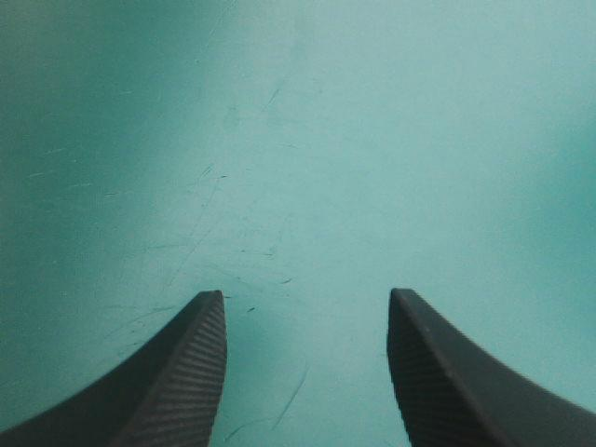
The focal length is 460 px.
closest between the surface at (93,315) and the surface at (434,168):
surface at (93,315)
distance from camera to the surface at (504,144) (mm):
397
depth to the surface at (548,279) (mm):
377
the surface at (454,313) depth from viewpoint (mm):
357
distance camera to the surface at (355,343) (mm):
340
